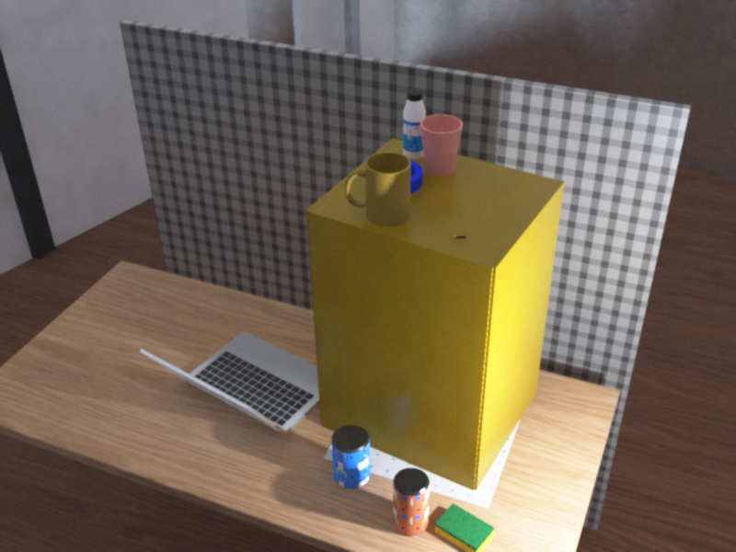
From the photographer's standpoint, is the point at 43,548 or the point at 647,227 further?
the point at 43,548

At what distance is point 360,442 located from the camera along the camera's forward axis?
5.494ft

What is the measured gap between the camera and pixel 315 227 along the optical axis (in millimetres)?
1554

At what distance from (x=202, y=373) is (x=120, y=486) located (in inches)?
34.38

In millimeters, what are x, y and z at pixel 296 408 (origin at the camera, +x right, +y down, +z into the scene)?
(-155, 287, 1890)

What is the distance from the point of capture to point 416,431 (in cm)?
170.8

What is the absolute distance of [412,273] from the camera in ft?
4.891

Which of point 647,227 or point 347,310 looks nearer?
point 347,310

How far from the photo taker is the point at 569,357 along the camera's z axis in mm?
2184

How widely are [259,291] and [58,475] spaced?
2.899 feet

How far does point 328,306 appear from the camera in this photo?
164.7 centimetres

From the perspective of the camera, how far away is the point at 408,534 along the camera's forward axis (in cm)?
162.5

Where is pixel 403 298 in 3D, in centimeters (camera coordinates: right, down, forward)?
(6.2, 4.0, 153.4)

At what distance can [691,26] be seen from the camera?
385.1 centimetres

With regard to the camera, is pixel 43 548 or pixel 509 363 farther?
pixel 43 548

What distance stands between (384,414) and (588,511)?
1.022 metres

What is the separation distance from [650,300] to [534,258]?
1933 mm
